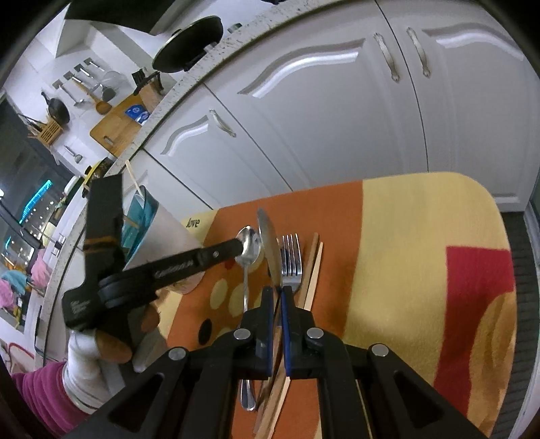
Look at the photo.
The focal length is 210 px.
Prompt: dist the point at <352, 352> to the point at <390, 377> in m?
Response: 0.02

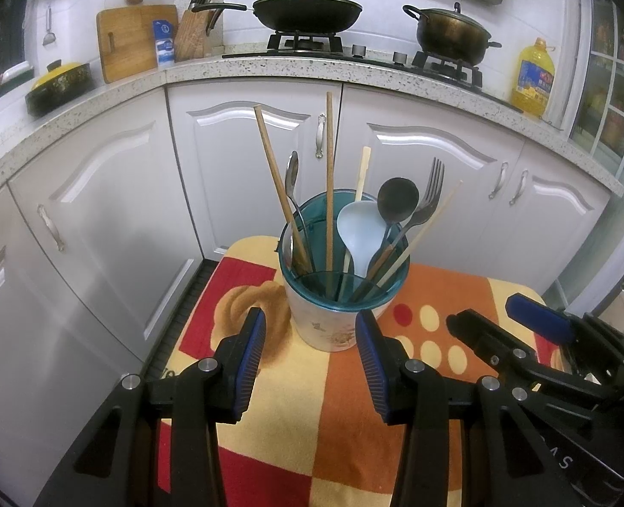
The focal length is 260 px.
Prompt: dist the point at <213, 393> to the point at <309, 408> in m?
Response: 0.21

